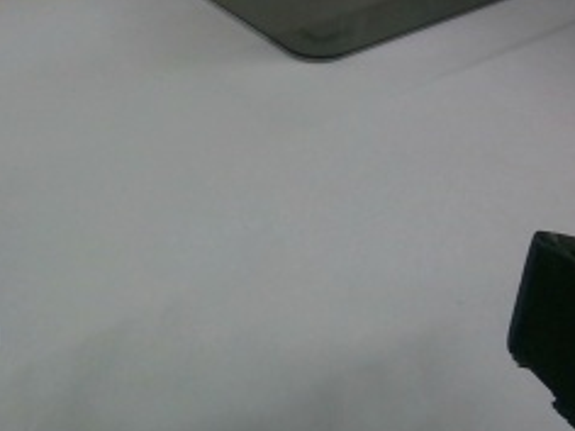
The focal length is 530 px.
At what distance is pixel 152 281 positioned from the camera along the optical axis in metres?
0.175

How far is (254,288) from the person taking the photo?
17.6 centimetres

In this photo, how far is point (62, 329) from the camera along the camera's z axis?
0.158 meters

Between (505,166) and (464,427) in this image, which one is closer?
(464,427)

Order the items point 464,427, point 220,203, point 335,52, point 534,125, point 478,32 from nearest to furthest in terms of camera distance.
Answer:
point 464,427 → point 220,203 → point 534,125 → point 335,52 → point 478,32

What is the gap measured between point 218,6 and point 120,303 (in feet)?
0.750

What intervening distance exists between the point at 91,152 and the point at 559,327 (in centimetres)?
19.1

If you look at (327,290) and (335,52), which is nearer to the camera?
(327,290)

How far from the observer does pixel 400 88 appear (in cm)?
26.8

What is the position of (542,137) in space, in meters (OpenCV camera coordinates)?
(0.106, -0.033, 0.244)

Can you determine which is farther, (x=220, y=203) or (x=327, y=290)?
(x=220, y=203)

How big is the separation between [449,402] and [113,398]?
94 millimetres

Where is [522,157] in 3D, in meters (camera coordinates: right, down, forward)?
(0.094, -0.024, 0.233)

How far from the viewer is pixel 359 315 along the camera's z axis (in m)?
0.171

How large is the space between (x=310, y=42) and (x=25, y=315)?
0.647 ft

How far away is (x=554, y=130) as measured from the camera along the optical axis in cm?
24.8

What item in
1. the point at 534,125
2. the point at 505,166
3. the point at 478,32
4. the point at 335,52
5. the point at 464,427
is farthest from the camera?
the point at 478,32

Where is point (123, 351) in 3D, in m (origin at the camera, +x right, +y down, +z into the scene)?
(-0.050, 0.042, 0.155)

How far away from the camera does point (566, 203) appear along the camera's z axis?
214mm

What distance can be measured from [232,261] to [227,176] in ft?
0.150

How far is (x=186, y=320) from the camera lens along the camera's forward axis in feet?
0.540

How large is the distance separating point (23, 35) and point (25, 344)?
225 millimetres

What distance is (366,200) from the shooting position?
0.686 ft
